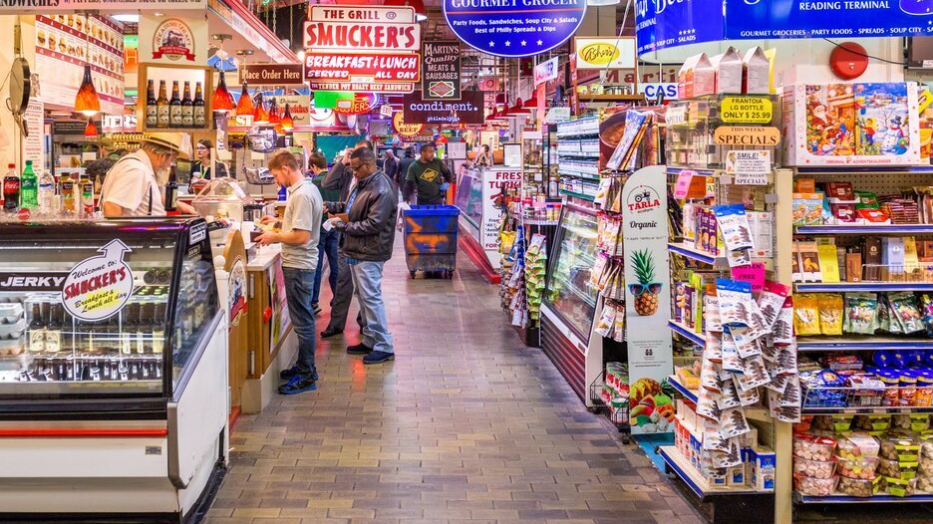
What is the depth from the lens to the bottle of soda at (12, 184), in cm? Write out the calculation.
Edges: (11, 163), (11, 211)
True size across the line of sight ≈ 34.8 cm
Apparent size = 211 − 163 = 48 px
Focal length ≈ 730 px
Depth = focal length × true size ÷ apparent size = 730 × 34.8 ÷ 48 = 529.2 cm
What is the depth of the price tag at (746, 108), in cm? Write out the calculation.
Edges: (718, 109), (774, 109)
True size across the line of sight ≈ 30.4 cm
Apparent size = 774 − 718 = 56 px
Depth = focal length × true size ÷ apparent size = 730 × 30.4 ÷ 56 = 396.3 cm
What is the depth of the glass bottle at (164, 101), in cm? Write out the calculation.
Edges: (165, 81), (157, 127)
True size across the line of sight ≈ 38.1 cm
Apparent size = √((165 − 157)² + (127 − 81)²) = 47 px
Depth = focal length × true size ÷ apparent size = 730 × 38.1 ÷ 47 = 591.8 cm
